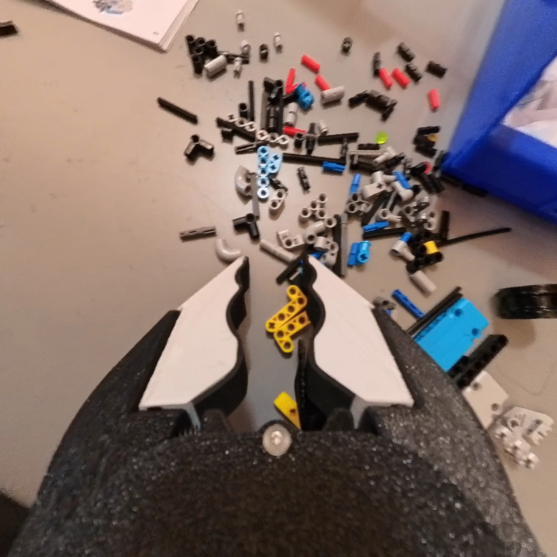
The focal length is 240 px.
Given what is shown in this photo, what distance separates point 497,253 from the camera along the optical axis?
176mm

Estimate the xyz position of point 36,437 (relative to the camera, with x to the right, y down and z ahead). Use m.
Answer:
(-0.137, 0.091, 0.138)

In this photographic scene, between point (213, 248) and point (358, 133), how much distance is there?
135mm

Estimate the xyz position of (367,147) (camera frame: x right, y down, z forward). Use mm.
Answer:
(65, -95, 181)

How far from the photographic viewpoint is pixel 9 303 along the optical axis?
0.495 feet

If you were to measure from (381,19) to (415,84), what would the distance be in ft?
0.216

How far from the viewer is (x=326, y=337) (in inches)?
3.18

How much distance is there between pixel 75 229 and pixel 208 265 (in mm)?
90

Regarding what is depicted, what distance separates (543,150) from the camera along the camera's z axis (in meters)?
0.132

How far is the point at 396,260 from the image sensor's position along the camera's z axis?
0.171 meters

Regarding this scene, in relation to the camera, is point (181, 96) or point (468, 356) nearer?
point (468, 356)

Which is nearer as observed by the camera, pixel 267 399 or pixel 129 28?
pixel 267 399

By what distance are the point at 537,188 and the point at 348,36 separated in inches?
6.81

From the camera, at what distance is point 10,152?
0.554 feet

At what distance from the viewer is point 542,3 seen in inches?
5.40

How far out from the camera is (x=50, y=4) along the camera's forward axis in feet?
0.629

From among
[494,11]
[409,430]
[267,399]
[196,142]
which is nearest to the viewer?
[409,430]

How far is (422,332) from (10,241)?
0.272m

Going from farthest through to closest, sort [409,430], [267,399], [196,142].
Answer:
[196,142] → [267,399] → [409,430]

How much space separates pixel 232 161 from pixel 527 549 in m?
0.203

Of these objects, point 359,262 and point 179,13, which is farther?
point 179,13

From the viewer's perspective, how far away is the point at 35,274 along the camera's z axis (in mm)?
155

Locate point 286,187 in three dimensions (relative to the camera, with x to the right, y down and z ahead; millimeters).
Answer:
(6, -65, 176)
